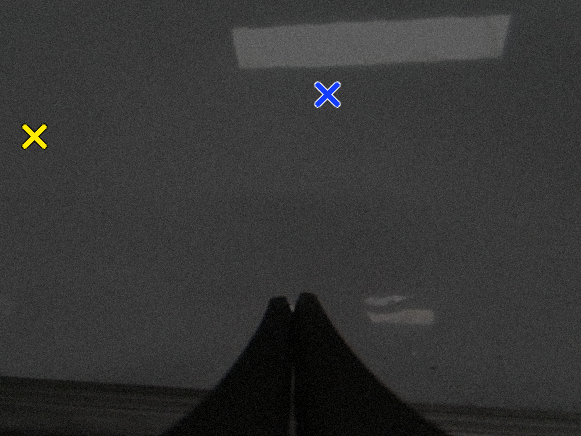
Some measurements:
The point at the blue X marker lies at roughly 199 millimetres from the camera.
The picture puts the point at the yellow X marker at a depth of 212 millimetres.
